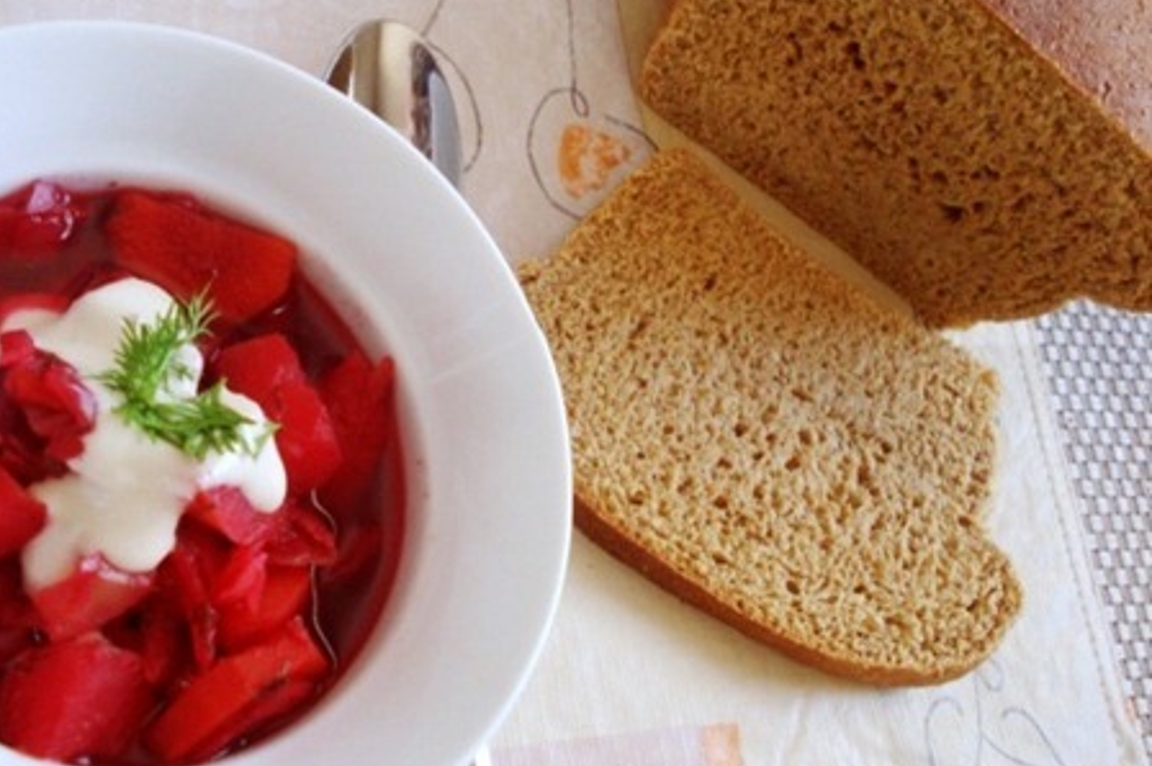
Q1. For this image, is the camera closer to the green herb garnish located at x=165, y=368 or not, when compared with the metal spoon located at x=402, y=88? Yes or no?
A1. yes

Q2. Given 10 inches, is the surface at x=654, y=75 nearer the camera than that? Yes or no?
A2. no

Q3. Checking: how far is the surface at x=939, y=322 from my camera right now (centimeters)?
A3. Estimated at 64.3 centimeters.

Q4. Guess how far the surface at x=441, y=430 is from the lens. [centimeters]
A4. About 45.3 centimeters.

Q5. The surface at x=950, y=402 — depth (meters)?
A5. I'd estimate 0.613 meters.

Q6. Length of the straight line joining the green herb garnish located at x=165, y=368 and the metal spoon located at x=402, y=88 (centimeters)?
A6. Straight line: 17.1 centimeters.

